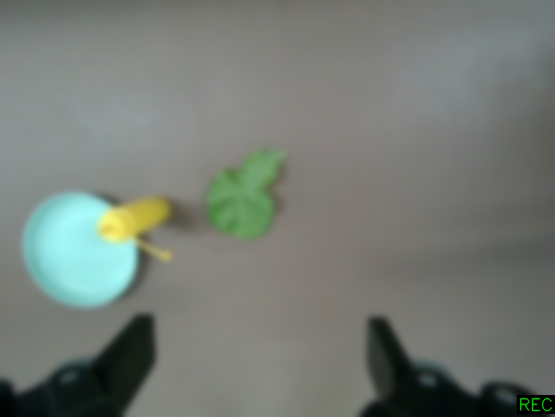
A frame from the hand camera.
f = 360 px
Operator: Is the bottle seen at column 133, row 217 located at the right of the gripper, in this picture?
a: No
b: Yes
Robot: a: No
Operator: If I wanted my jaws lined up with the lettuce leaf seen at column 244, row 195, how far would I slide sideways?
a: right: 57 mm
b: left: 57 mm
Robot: b: left: 57 mm
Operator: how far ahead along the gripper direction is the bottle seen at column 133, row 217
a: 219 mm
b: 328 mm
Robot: b: 328 mm
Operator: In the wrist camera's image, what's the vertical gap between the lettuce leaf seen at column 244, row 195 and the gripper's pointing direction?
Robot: Up: 5 mm.
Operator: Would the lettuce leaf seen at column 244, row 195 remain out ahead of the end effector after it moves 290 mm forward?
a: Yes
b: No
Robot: a: Yes
